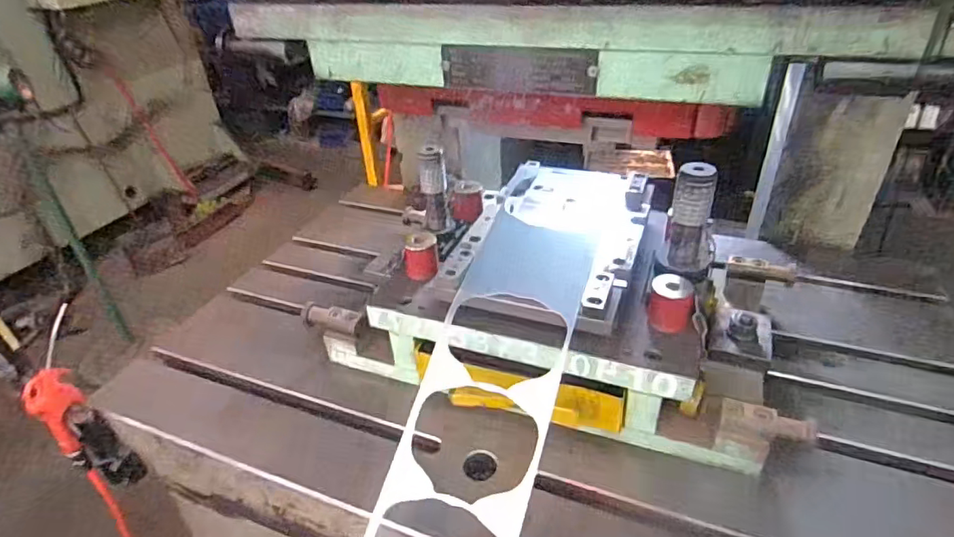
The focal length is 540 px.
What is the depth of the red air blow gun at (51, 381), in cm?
84.4
